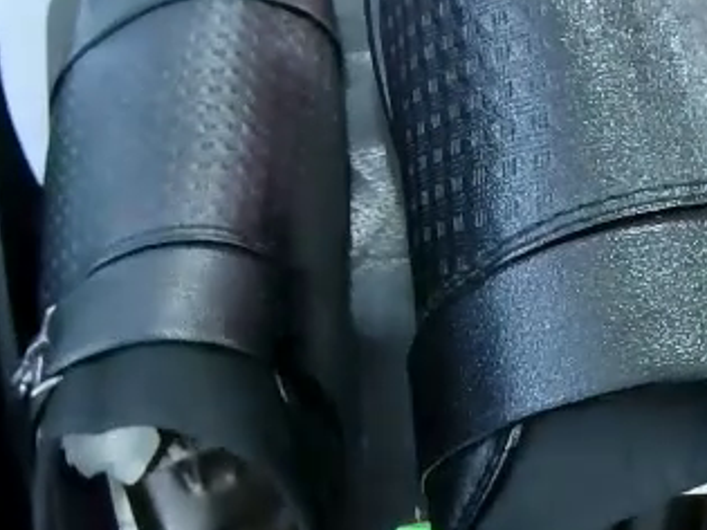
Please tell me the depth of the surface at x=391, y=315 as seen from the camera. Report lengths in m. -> 0.244 m
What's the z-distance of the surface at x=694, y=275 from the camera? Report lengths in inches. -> 3.7 in
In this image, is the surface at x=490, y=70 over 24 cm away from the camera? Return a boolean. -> false
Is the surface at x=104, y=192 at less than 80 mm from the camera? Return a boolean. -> false
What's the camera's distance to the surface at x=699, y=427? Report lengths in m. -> 0.090 m
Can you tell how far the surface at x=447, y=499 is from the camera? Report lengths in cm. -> 10.7 cm
